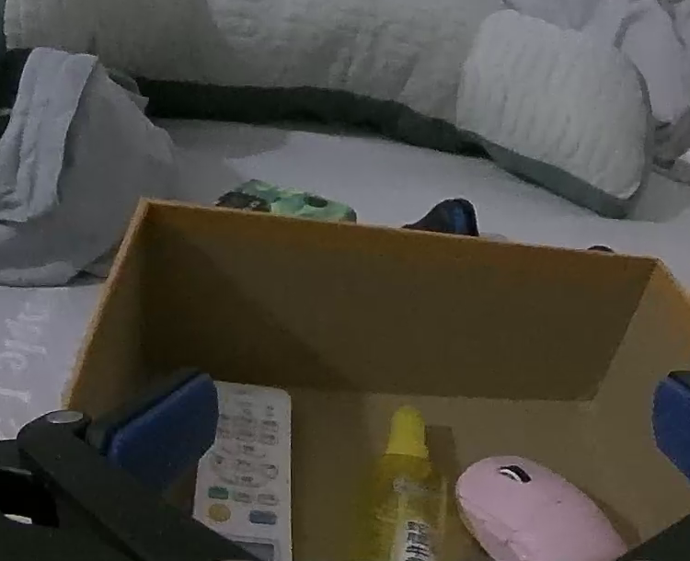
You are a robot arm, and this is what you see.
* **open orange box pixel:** (385, 314)
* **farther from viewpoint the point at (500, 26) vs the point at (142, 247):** The point at (500, 26)
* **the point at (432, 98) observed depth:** 73.8 centimetres
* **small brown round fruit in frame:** No
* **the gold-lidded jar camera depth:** Not in frame
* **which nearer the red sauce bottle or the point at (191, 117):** Can't see any red sauce bottle
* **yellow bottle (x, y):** (408, 493)
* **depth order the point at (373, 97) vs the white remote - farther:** The point at (373, 97)
